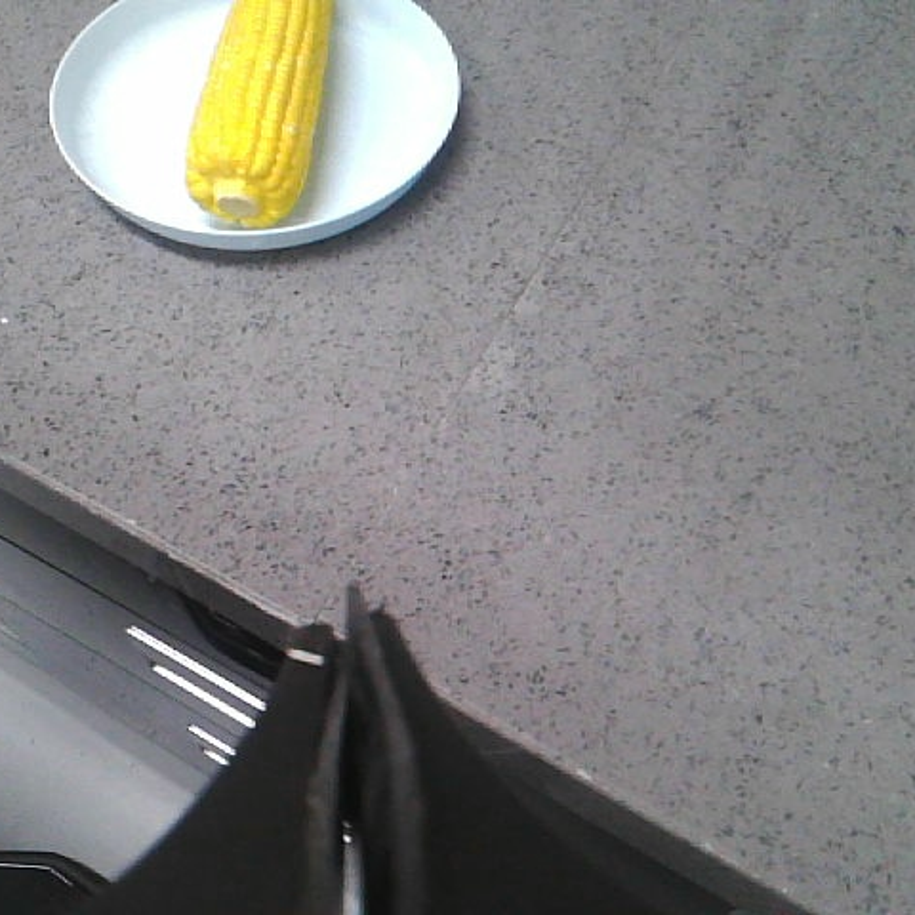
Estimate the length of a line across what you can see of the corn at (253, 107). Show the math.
Physical size ≈ 4.8 cm
Edges: (201, 98), (316, 118)
Size in the image = sqrt((316 - 201)^2 + (118 - 98)^2) = 117 px
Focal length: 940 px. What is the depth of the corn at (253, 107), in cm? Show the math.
Distance = focal length * physical size / size in the image = 940 * 4.8 / 117 = 38.6 cm
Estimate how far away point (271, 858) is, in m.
0.067
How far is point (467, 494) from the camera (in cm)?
33.8
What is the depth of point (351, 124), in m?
0.435
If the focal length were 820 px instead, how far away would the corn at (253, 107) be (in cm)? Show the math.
Distance = focal length * physical size / size in the image = 820 * 4.8 / 117 = 33.6 cm
